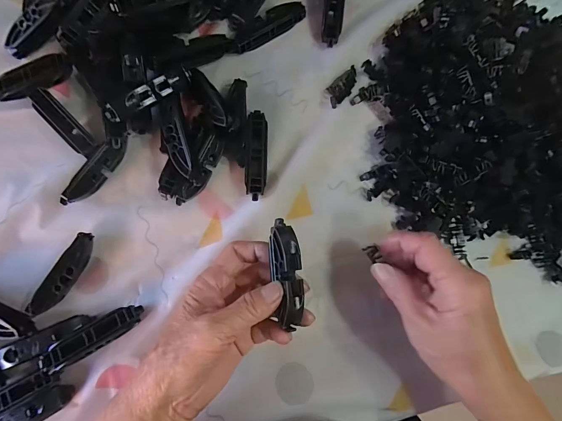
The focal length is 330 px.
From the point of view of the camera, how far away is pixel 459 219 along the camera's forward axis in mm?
325

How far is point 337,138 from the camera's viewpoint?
12.93 inches

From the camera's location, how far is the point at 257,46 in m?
0.32

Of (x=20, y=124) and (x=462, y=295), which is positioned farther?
(x=20, y=124)

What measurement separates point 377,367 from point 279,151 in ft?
0.69

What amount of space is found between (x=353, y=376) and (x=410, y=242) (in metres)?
0.13

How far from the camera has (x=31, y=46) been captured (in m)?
0.29

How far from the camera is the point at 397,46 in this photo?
32.6 centimetres

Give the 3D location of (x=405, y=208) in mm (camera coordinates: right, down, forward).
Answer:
(118, -2, 323)

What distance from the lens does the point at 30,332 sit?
0.26 m

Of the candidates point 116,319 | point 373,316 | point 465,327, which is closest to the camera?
point 465,327

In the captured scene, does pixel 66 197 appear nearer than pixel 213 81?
Yes

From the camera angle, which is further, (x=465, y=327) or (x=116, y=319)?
(x=116, y=319)

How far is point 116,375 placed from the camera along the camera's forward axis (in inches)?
10.48

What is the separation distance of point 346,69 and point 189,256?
23.4 centimetres

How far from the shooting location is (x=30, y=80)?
0.909 feet

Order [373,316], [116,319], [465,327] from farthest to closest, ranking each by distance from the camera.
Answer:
[373,316] > [116,319] > [465,327]

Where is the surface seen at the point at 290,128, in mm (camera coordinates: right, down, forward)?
(9, -79, 320)

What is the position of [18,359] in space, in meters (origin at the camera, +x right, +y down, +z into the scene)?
(-0.209, 0.119, 0.253)

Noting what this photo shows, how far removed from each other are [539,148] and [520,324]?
162mm

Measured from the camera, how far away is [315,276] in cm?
30.7

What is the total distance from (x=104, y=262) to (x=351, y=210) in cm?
23.1

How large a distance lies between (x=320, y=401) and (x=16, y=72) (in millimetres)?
383
